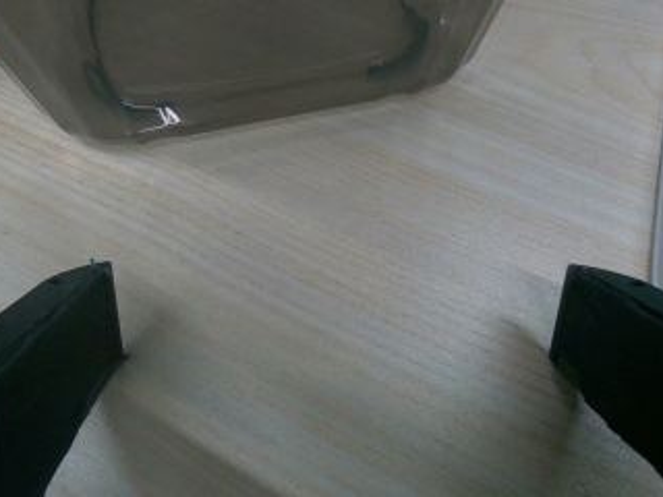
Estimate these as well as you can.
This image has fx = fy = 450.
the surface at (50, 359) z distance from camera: 2.3 inches
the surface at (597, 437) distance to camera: 3.7 inches
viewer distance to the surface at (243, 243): 4.3 inches
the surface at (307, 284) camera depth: 4.1 inches
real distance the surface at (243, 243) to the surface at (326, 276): 0.9 inches
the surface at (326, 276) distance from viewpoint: 4.2 inches
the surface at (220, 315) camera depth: 3.9 inches
